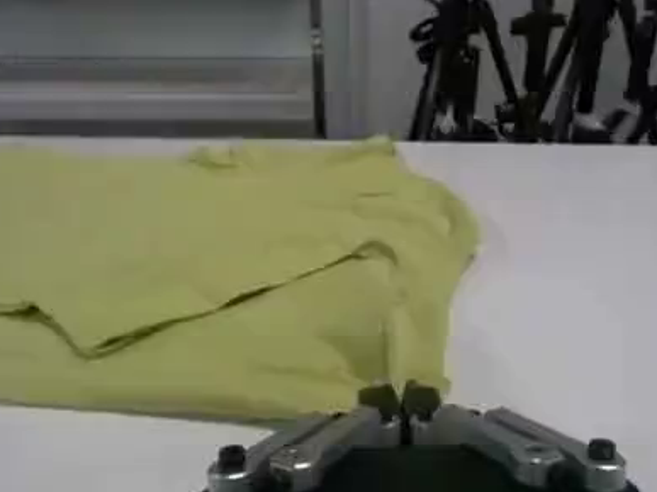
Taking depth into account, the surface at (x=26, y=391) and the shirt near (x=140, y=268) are 10.3 centimetres apart.
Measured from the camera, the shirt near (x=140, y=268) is 34.0 centimetres away.
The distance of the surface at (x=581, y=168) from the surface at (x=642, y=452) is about 33.2 centimetres.
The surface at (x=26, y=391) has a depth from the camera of 25.1 centimetres.
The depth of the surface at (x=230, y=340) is 27.4 centimetres.
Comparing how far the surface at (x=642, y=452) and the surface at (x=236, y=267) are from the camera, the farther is the surface at (x=236, y=267).
